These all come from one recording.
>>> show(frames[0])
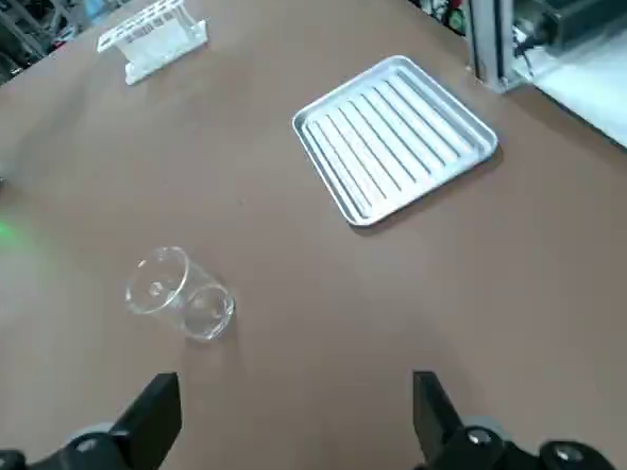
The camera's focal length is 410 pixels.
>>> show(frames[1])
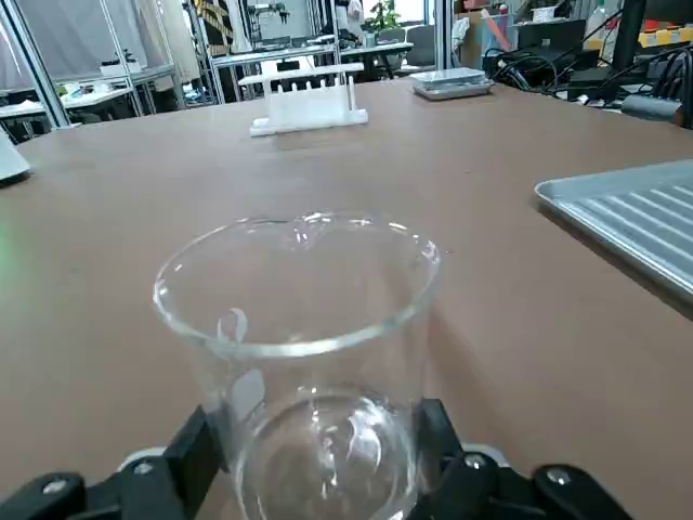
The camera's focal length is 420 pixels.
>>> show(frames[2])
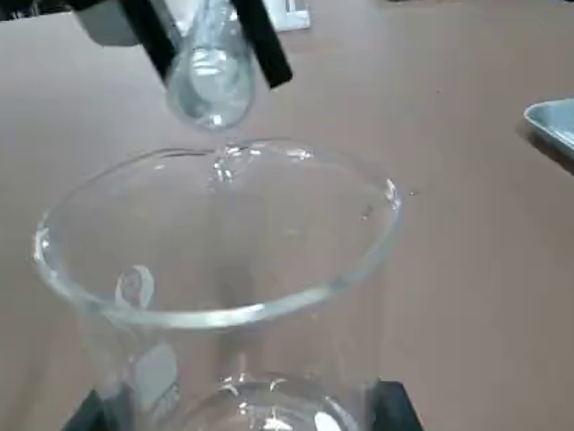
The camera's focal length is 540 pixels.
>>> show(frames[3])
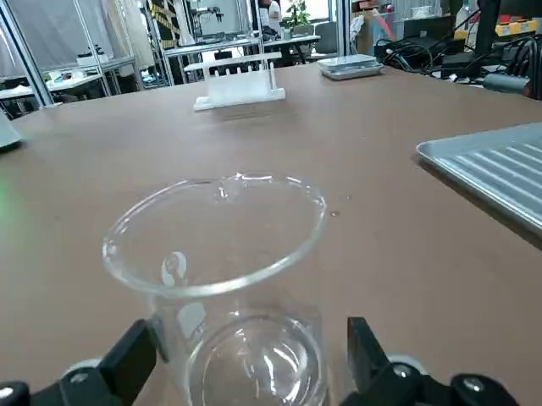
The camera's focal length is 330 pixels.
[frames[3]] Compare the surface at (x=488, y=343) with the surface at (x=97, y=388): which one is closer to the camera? The surface at (x=97, y=388)
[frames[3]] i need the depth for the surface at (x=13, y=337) 8.4 inches
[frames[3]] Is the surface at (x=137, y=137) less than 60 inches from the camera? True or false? True
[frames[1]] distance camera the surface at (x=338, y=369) 5.8 inches
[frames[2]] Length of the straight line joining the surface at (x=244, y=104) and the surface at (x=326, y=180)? 2.7 inches
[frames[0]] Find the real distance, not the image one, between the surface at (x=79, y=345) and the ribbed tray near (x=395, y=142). 19.8 inches
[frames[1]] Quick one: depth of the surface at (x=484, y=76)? 36.3 inches
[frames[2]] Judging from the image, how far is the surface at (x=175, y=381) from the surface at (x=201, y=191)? 2.2 inches
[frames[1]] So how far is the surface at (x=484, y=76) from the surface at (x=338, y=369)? 37.3 inches
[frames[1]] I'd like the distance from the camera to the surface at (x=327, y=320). 8.1 inches
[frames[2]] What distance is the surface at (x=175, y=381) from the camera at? 5.8 inches
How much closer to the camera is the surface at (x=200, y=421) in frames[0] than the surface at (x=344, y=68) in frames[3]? 19.0 inches
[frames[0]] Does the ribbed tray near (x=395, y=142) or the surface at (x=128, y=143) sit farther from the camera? The surface at (x=128, y=143)
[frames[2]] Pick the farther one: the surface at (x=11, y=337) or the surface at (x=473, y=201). The surface at (x=473, y=201)
